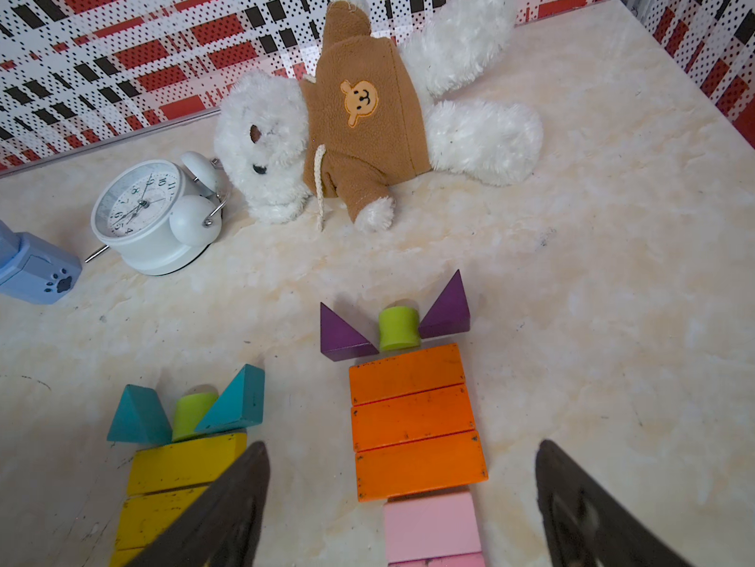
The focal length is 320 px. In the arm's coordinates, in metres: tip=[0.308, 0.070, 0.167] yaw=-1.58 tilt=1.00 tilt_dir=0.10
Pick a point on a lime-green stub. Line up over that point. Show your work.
Lime-green stub: at (190, 413)
Going straight down, the gripper lands at: (433, 474)
Offset right in the picture: about -0.199 m
Offset up in the picture: about 0.040 m
Picture right, in the arm's axes = (cos(yaw), sin(yaw)) = (cos(-1.58), sin(-1.58)) = (-0.009, -1.000)
Picture up, in the arm's axes = (-sin(yaw), cos(yaw)) = (1.000, -0.009)
Move = offset right * picture right + offset up * picture up = -0.199 * (-0.009, -1.000) + 0.040 * (1.000, -0.009) = (0.042, 0.199) m
New position = tip + move = (0.308, 0.070) + (0.042, 0.199) = (0.350, 0.269) m
Distance to move = sqrt(0.042^2 + 0.199^2) = 0.203 m
Lined up already (within 0.02 m)? 0.203 >= 0.02, so no
